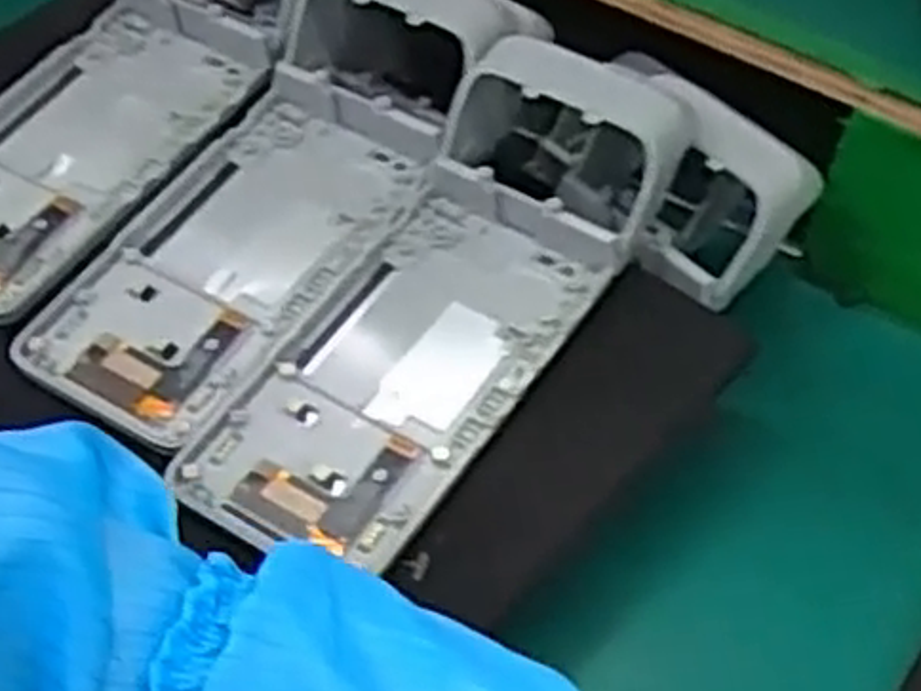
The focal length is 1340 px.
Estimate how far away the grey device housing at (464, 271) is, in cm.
44.3
